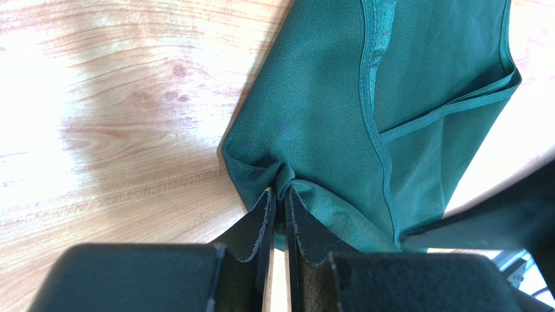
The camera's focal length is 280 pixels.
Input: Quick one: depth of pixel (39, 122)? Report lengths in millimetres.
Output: 98 mm.
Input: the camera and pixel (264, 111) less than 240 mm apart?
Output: Yes.
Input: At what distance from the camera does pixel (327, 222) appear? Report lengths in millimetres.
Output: 178 mm.
